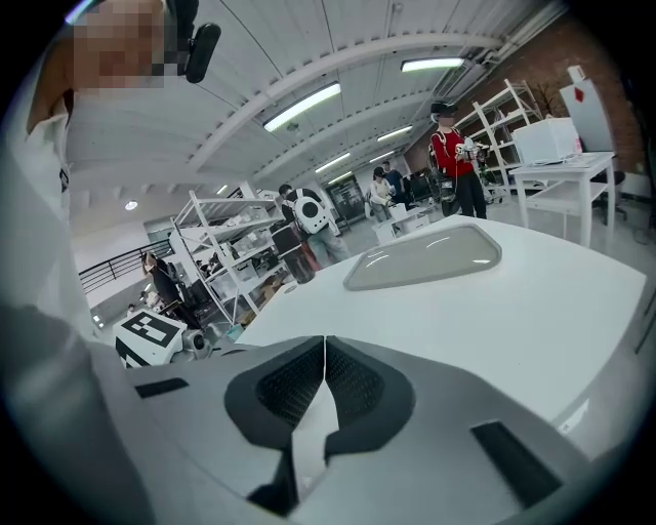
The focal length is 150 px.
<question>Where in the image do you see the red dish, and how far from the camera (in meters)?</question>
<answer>Can't see any red dish.</answer>
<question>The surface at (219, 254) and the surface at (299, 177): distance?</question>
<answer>Approximately 4.36 m.</answer>
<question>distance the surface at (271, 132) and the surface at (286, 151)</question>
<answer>Approximately 1.00 m.</answer>
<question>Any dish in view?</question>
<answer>Yes.</answer>
